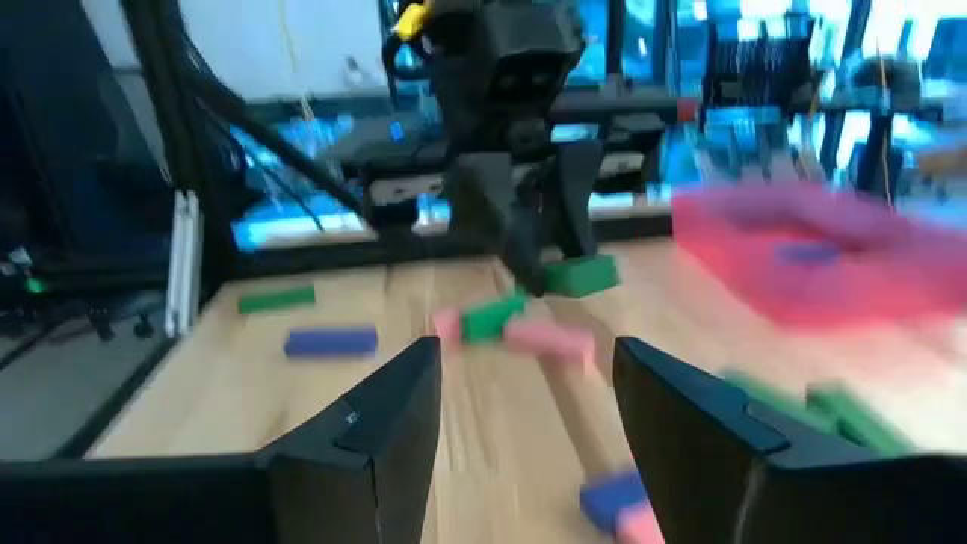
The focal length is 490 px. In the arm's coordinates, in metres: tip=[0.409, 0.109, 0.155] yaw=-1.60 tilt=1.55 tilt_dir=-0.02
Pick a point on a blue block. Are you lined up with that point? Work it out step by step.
Blue block: pixel (612, 493)
Going straight down, the gripper lands: below the picture
Offset right in the picture: about 0.042 m
Offset up in the picture: about 0.102 m
Picture right, in the arm's axes = (cos(yaw), sin(yaw)) = (cos(-1.60), sin(-1.60)) = (-0.029, -1.000)
Picture up, in the arm's axes = (-sin(yaw), cos(yaw)) = (1.000, -0.029)
Move = offset right * picture right + offset up * picture up = 0.042 * (-0.029, -1.000) + 0.102 * (1.000, -0.029) = (0.101, -0.045) m
New position = tip + move = (0.409, 0.109) + (0.101, -0.045) = (0.510, 0.064) m
Length of the move = sqrt(0.101^2 + (-0.045)^2) = 0.111 m
Lined up (within 0.02 m)? 0.111 >= 0.02, so no
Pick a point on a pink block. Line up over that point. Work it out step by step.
Pink block: pixel (538, 337)
Going straight down, the gripper lands: below the picture
Offset right in the picture: about 0.015 m
Offset up in the picture: about 0.264 m
Picture right, in the arm's axes = (cos(yaw), sin(yaw)) = (cos(-1.60), sin(-1.60)) = (-0.029, -1.000)
Picture up, in the arm's axes = (-sin(yaw), cos(yaw)) = (1.000, -0.029)
Move = offset right * picture right + offset up * picture up = 0.015 * (-0.029, -1.000) + 0.264 * (1.000, -0.029) = (0.264, -0.023) m
New position = tip + move = (0.409, 0.109) + (0.264, -0.023) = (0.673, 0.086) m
Length of the move = sqrt(0.264^2 + (-0.023)^2) = 0.265 m
Lined up before the move (within 0.02 m)? 0.265 >= 0.02, so no
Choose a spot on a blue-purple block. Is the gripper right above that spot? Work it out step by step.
Blue-purple block: pixel (351, 340)
Going straight down, the gripper lands: below the picture
Offset right in the picture: about -0.142 m
Offset up in the picture: about 0.269 m
Picture right, in the arm's axes = (cos(yaw), sin(yaw)) = (cos(-1.60), sin(-1.60)) = (-0.029, -1.000)
Picture up, in the arm's axes = (-sin(yaw), cos(yaw)) = (1.000, -0.029)
Move = offset right * picture right + offset up * picture up = -0.142 * (-0.029, -1.000) + 0.269 * (1.000, -0.029) = (0.273, 0.134) m
New position = tip + move = (0.409, 0.109) + (0.273, 0.134) = (0.682, 0.243) m
Length of the move = sqrt(0.273^2 + 0.134^2) = 0.304 m
Lined up (within 0.02 m)? 0.304 >= 0.02, so no
